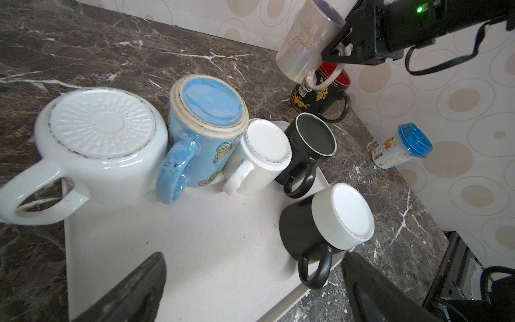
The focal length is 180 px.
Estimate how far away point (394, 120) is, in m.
0.620
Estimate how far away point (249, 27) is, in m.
0.552
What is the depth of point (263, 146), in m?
0.237
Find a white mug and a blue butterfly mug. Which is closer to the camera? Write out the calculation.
White mug: pixel (260, 158), depth ≈ 22.4 cm
Blue butterfly mug: pixel (208, 113), depth ≈ 17.5 cm
Depths: 17.5 < 22.4
Answer: blue butterfly mug
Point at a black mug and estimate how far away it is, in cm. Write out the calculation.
Position in the image: (310, 134)
Edge pixels: (280, 184), (323, 122)
Apparent size = sqrt((323 - 280)^2 + (184 - 122)^2) = 75 px
Physical size ≈ 12.2 cm
Depth = focal length * physical size / apparent size = 180 * 12.2 / 75 = 29.3 cm
